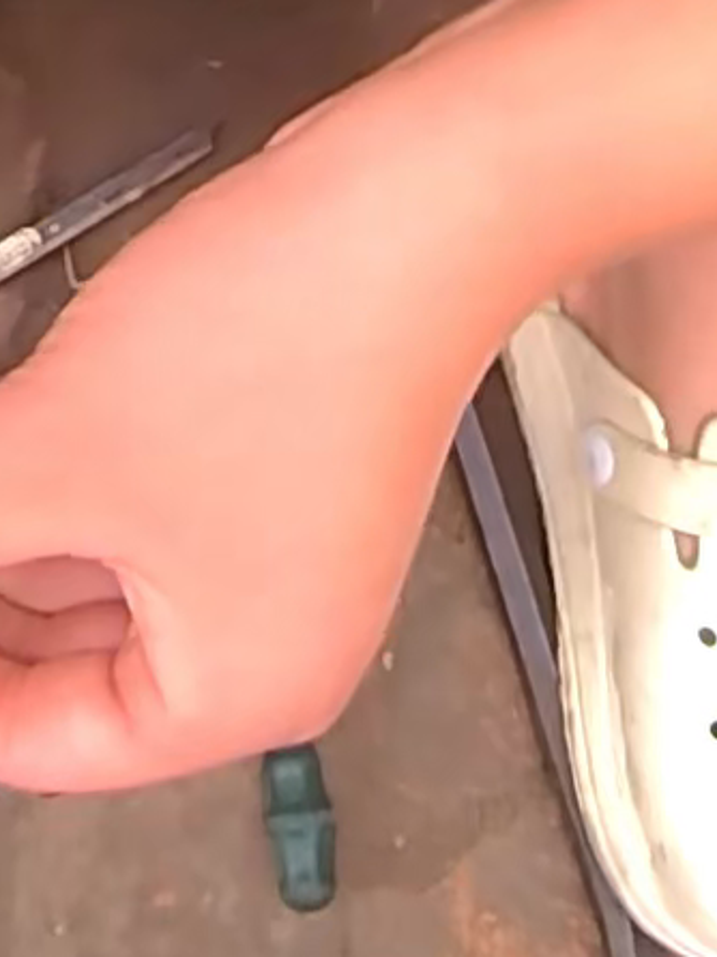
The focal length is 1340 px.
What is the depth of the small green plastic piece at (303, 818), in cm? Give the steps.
Opposite edges: (284, 748), (318, 910)
Actual size ≈ 5.2 cm
Apparent size = √((318 - 284)² + (910 - 748)²) = 166 px
Depth = focal length × actual size / apparent size = 1340 × 5.2 / 166 = 42.0 cm
